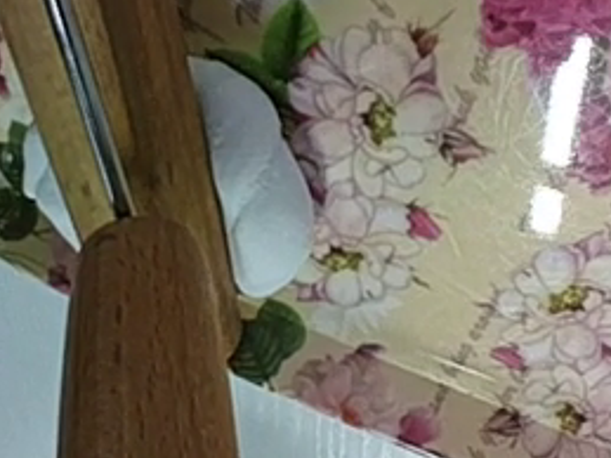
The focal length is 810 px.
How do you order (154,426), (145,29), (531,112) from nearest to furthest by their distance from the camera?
(154,426) → (145,29) → (531,112)

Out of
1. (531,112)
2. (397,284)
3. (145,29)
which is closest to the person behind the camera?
(145,29)

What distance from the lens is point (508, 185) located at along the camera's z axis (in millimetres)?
157

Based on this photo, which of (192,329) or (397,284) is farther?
(397,284)

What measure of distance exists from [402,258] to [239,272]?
3.6 cm

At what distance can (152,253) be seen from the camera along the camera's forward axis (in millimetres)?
121

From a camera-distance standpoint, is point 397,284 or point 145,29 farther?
point 397,284

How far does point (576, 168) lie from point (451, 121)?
0.084ft

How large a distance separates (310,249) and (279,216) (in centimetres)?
2.2

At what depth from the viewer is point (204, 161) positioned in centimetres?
14.8

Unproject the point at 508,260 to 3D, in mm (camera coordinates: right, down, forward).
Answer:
(43, 7, 169)

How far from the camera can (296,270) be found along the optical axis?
0.176m

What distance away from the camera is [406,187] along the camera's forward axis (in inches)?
6.53

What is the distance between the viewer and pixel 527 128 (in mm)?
148

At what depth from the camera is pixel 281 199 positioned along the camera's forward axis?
0.165m

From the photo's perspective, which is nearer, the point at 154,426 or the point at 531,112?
the point at 154,426

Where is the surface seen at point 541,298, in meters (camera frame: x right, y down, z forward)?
(0.051, 0.015, 0.172)

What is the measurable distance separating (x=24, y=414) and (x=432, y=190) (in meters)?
0.196

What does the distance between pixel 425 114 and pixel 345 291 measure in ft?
0.175

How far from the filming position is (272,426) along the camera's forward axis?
235 millimetres

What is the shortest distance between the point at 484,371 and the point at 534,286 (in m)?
0.030

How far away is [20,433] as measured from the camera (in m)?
0.300

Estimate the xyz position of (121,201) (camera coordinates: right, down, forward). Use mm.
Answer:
(-30, -4, 132)
